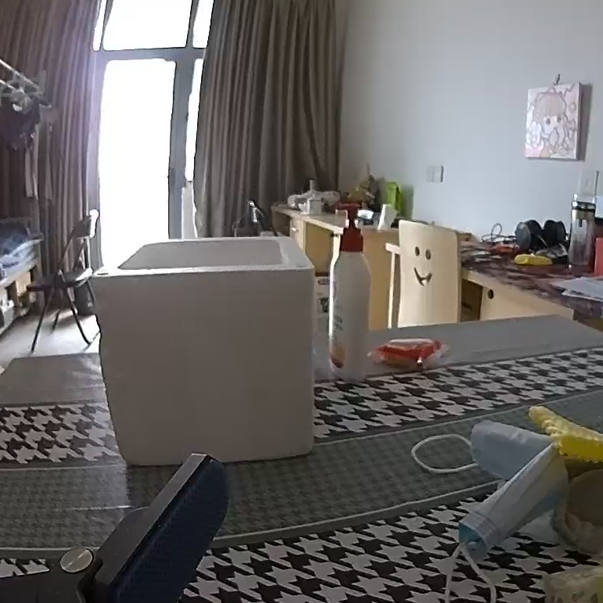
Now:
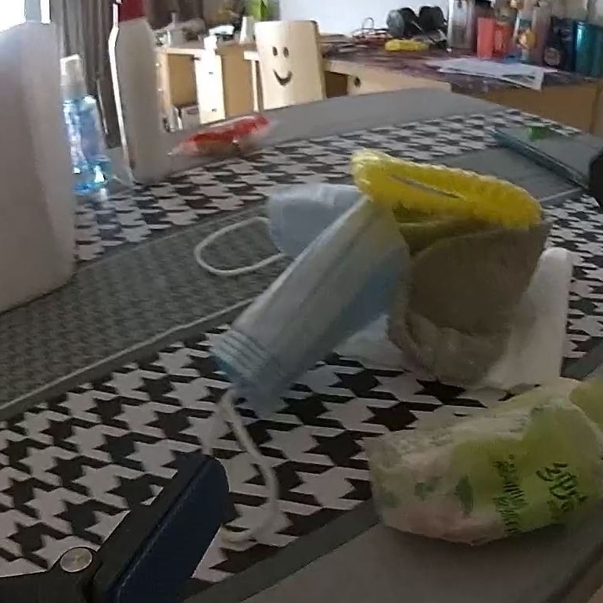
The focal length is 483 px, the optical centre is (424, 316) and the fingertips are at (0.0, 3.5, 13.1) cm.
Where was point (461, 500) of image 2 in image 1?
out of view
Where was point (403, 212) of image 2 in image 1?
[569, 456]
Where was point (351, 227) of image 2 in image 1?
[542, 464]
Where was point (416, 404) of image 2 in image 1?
[563, 562]
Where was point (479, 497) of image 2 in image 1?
out of view
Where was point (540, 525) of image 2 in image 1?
out of view
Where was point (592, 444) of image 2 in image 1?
out of view
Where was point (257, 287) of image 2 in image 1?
[461, 484]
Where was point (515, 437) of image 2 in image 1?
out of view
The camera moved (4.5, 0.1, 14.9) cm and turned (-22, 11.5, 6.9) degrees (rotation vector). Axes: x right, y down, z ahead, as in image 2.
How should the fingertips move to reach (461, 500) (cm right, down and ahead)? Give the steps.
Same point in image 1: out of view, so can't triangulate
Depth ≈ 13.0 cm
Right of the camera ≈ 1.1 cm
Down from the camera ≈ 5.2 cm
Offset = (right, down, depth) - fingertips = (1.1, 5.2, 13.0) - (0.0, 3.5, 13.1) = (1.1, 1.7, -0.1) cm
Would closing now pinch that exact spot? maybe
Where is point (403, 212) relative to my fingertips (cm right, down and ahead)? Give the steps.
Same point in image 1: (569, 456)
Lens distortion: too large to triangulate
Depth ≈ 18.0 cm
Right of the camera = (x - centre x) × depth / focal length = (403 - 424) × 18.0 / 483 = -0.8 cm
Down from the camera = (y - centre y) × depth / focal length = (212 - 316) × 18.0 / 483 = -3.9 cm
Offset = (right, down, depth) - fingertips = (-0.8, -3.9, 18.0) - (0.0, 3.5, 13.1) = (-0.8, -7.4, 4.9) cm
Would closing now pinch that exact spot? no
